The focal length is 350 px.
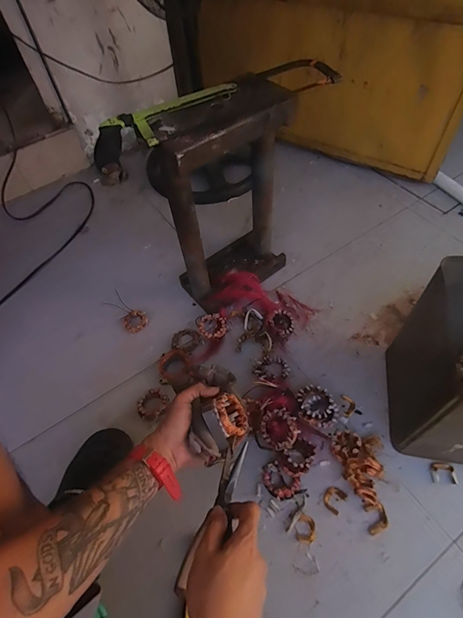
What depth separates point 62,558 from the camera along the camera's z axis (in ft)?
1.097

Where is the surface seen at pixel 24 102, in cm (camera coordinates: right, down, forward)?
(-68.2, -68.0, 115.9)

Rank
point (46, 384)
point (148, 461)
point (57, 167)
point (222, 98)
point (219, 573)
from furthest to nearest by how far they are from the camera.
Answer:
point (57, 167) → point (46, 384) → point (222, 98) → point (148, 461) → point (219, 573)

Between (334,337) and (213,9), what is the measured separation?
0.997m

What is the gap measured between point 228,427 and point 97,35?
3.533 feet

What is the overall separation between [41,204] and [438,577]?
4.462 ft

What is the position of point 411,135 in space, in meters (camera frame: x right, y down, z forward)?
(0.514, -0.497, 1.005)

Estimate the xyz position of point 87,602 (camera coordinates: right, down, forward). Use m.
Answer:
(-0.170, 0.347, 0.415)

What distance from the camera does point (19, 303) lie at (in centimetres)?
92.9

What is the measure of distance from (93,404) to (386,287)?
0.749m

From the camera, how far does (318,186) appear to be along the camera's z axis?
1102 millimetres

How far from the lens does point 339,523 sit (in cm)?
61.5

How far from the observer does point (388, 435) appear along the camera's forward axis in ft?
2.261

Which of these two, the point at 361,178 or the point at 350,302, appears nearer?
the point at 350,302

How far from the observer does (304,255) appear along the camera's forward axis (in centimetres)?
96.2

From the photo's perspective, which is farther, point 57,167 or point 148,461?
point 57,167

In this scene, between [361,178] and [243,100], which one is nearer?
[243,100]

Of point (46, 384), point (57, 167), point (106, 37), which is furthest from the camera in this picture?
point (57, 167)

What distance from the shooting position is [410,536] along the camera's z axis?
1.968 feet

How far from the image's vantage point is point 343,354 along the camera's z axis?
0.793 meters

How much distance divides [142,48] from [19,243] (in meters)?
0.691

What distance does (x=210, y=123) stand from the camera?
56.2 cm

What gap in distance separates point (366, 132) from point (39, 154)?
103.6 centimetres
